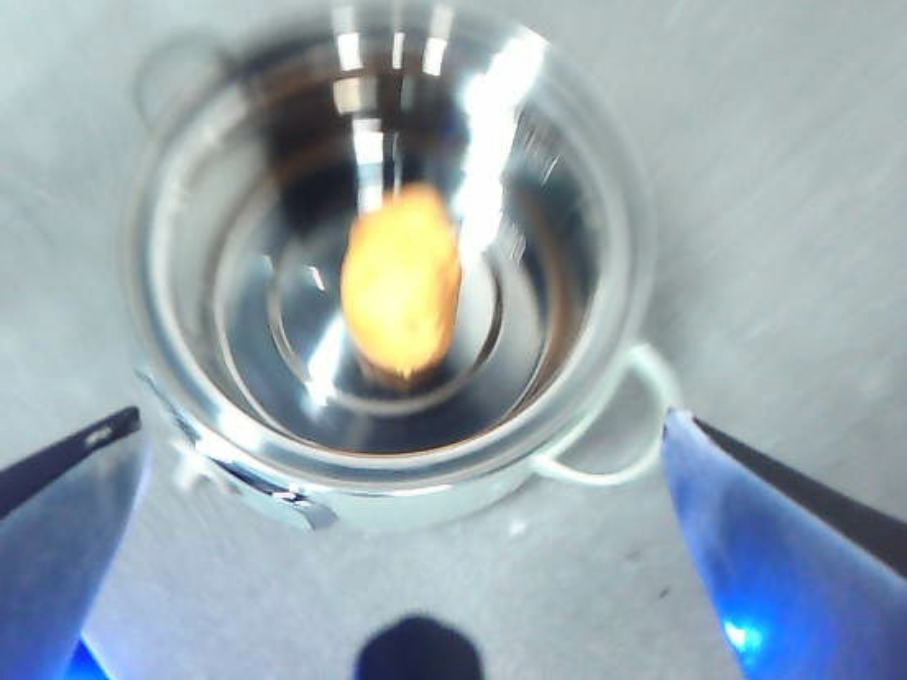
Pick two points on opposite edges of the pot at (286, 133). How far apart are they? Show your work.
Physical size ≈ 23.1 cm
Edges: (132, 306), (649, 220)
Size in the image = sqrt((649 - 132)^2 + (306 - 220)^2) = 524 px
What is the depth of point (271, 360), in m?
0.422
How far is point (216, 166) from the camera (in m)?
0.373
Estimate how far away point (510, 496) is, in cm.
42.5
